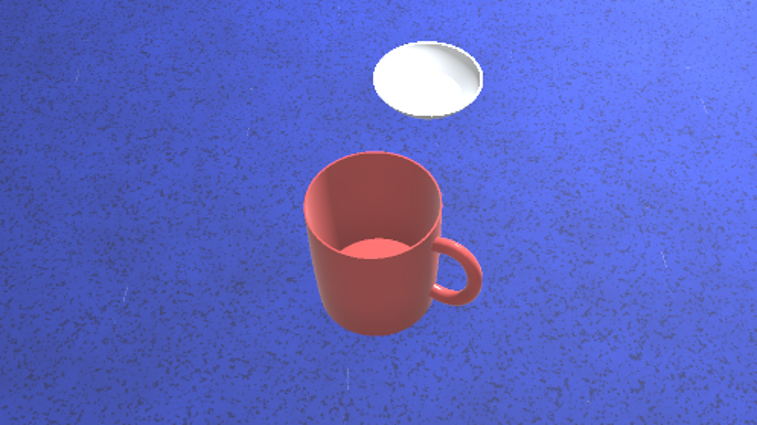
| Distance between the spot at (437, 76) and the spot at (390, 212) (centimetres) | 18 cm |
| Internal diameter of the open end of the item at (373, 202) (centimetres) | 8 cm |
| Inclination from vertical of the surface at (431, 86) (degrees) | 90 degrees |
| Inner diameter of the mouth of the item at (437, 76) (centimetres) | 9 cm |
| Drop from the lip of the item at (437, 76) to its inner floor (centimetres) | 2 cm |
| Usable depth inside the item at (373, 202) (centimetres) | 9 cm |
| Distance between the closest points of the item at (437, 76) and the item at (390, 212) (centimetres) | 11 cm |
